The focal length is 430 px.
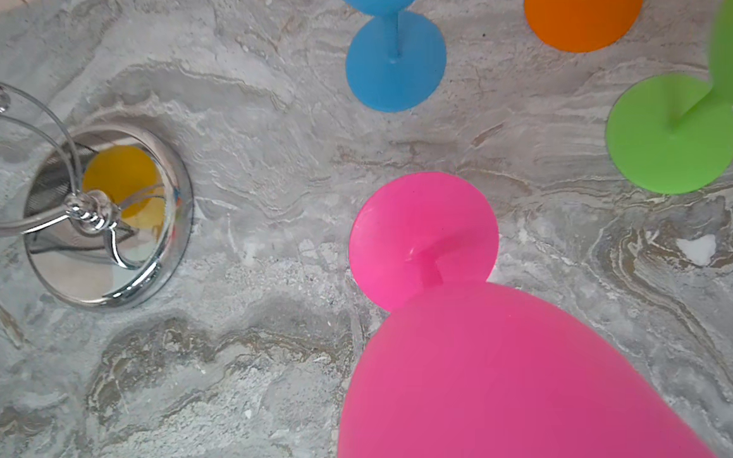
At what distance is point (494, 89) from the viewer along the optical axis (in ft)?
1.056

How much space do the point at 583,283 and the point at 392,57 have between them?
0.200 m

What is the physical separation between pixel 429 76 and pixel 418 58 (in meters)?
0.016

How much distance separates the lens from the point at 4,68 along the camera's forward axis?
1.284 feet

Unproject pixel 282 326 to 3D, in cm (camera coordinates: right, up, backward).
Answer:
(-6.4, -6.8, -30.5)

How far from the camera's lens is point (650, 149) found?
297 millimetres

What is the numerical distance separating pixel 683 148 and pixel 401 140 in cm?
18.0

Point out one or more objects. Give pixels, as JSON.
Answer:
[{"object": "pink plastic wine glass", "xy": [512, 427]}]

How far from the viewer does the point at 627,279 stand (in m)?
0.283

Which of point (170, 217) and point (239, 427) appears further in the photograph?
point (170, 217)

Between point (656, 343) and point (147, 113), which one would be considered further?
point (147, 113)

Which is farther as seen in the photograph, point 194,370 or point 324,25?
point 324,25

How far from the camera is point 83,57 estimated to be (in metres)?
0.381

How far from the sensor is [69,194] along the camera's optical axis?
12.95 inches

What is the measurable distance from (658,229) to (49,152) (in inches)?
18.19

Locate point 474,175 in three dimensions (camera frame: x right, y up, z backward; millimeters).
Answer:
(74, 33, -311)

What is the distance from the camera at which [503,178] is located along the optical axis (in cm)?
30.7

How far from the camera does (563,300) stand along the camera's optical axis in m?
0.285
